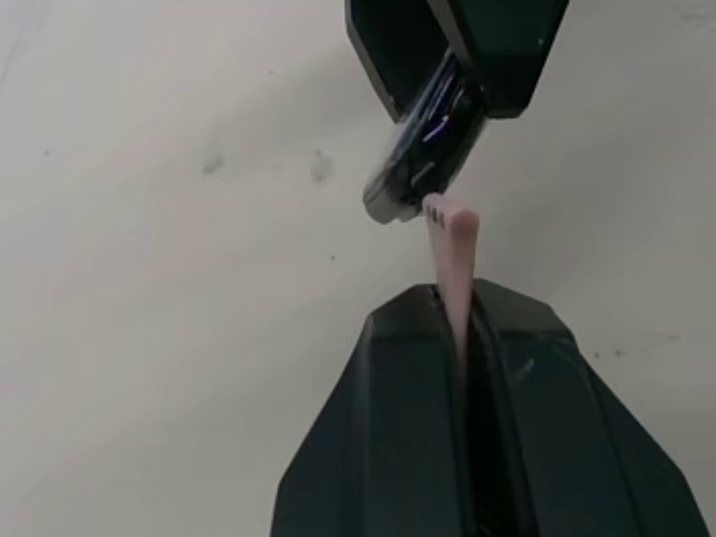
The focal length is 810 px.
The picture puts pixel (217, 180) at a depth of 29.9cm.
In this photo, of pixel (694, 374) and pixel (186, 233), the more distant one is pixel (186, 233).
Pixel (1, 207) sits 37.6cm from the camera.
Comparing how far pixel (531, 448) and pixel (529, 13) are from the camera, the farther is pixel (529, 13).
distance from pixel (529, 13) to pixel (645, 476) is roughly 6.0cm
